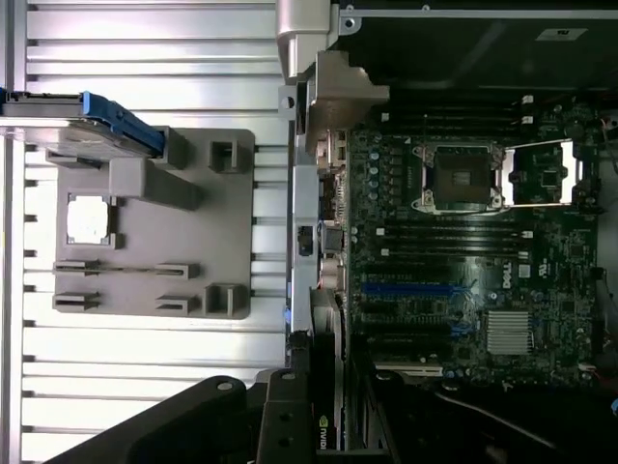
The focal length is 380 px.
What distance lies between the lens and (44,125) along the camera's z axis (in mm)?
273

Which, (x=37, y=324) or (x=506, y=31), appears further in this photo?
(x=37, y=324)

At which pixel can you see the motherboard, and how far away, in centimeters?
(453, 291), 39.2 centimeters

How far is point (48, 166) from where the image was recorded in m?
0.428

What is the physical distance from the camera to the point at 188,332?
0.420m

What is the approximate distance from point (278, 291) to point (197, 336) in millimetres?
103

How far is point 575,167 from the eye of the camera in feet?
1.115

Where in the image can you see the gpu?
[326, 425]

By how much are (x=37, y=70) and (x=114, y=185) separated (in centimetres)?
27.2

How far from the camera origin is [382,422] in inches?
3.35

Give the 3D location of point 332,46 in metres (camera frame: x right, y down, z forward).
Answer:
(0.017, -0.129, 0.257)

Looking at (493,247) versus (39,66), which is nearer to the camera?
(493,247)

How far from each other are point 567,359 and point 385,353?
0.188 meters

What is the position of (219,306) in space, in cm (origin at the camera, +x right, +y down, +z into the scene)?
(-9.1, 7.3, 39.4)

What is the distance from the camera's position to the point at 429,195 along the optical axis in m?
0.392

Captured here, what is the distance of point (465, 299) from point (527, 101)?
20.7 cm

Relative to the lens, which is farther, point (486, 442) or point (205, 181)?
point (205, 181)

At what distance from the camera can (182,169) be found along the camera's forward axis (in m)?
0.412

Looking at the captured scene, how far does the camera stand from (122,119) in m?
0.297
